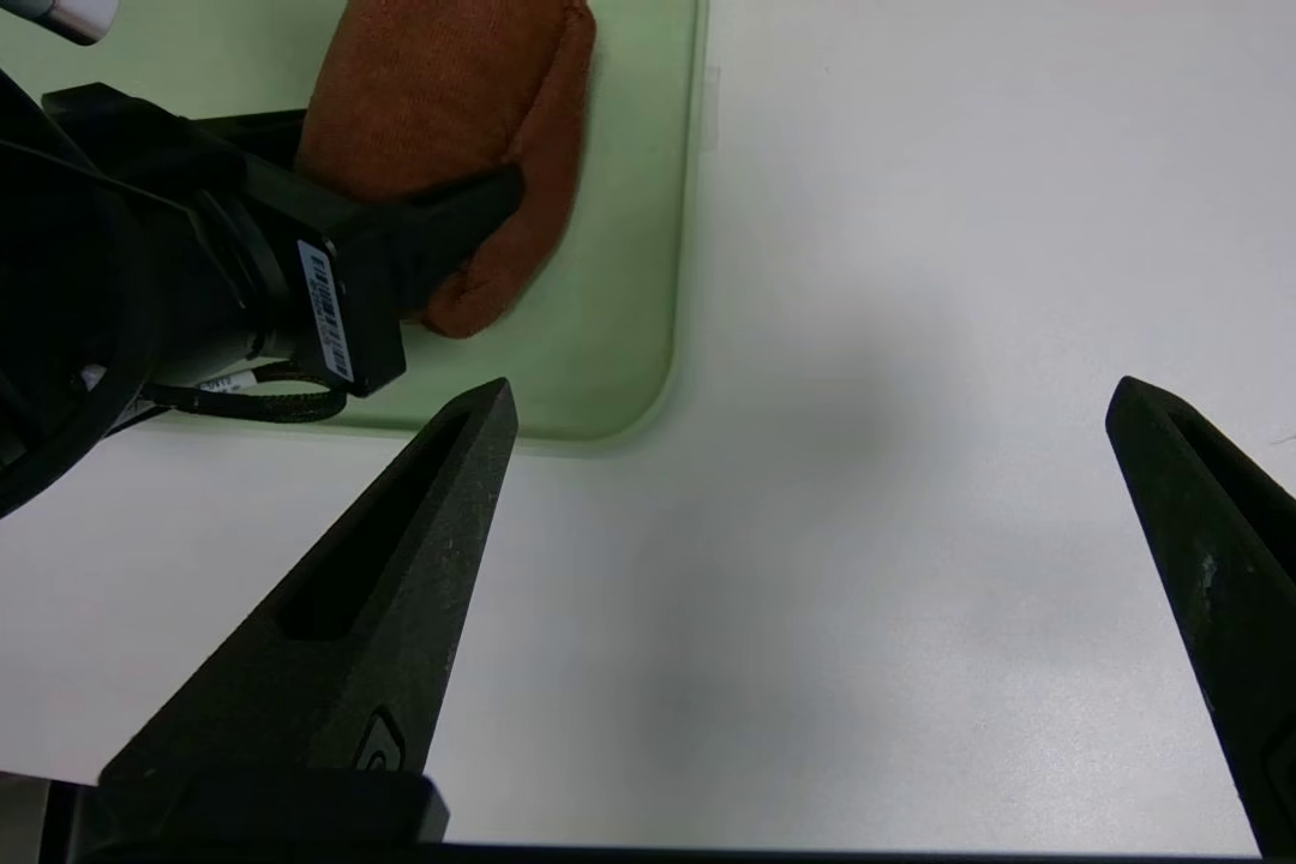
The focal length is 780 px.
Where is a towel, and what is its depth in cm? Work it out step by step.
Pixel: (449, 83)
Edges: (301, 145), (578, 175)
Size in pixels = √((578 - 301)² + (175 - 145)²) = 279 px
Physical size ≈ 8.4 cm
Depth = focal length · physical size / size in pixels = 780 · 8.4 / 279 = 23.5 cm
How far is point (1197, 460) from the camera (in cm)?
9.5
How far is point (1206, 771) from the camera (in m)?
0.231
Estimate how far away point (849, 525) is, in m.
0.256
